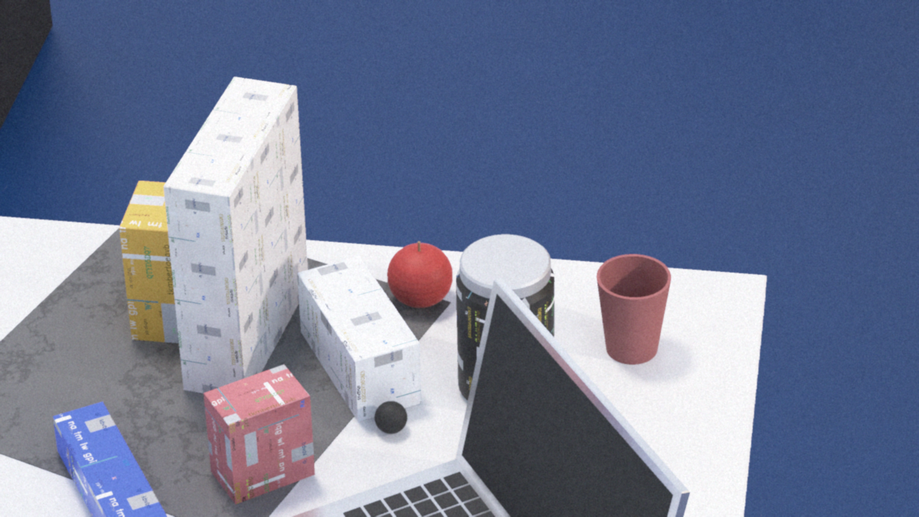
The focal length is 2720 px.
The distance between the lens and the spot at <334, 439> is 239 centimeters.
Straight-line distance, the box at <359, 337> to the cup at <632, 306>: 24 centimeters.
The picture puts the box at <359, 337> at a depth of 239 centimeters.
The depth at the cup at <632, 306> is 241 centimeters.
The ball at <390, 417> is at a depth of 237 centimeters.
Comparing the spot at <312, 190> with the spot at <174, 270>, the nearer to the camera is the spot at <174, 270>.
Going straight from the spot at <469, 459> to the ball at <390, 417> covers 9 centimeters.
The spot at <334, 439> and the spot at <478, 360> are 17 centimeters apart.
